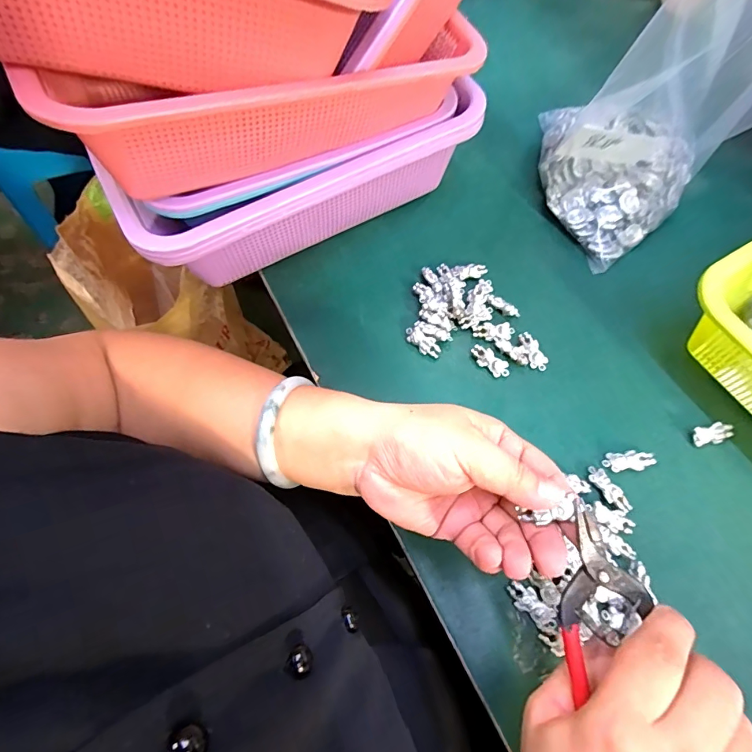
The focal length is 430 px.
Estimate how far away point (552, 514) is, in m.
0.216
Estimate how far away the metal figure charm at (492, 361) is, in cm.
34.7
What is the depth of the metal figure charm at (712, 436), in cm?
31.7
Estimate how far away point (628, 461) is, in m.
0.307
